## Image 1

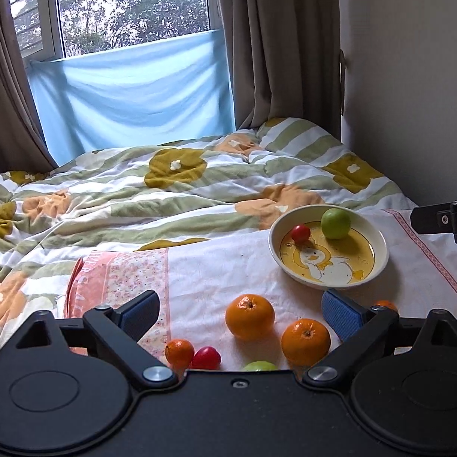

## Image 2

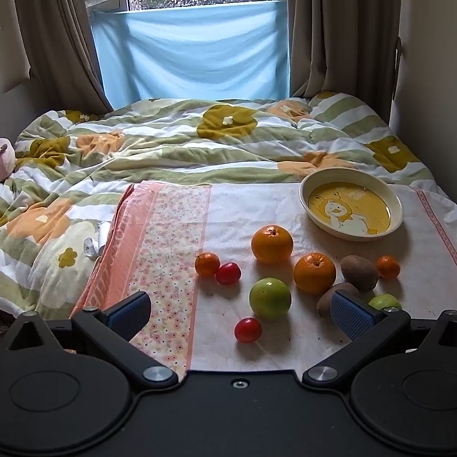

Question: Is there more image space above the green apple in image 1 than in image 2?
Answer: No

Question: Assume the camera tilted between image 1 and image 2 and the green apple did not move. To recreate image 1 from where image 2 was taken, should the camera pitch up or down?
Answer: Down

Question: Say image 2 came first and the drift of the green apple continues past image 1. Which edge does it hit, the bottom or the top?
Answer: The top

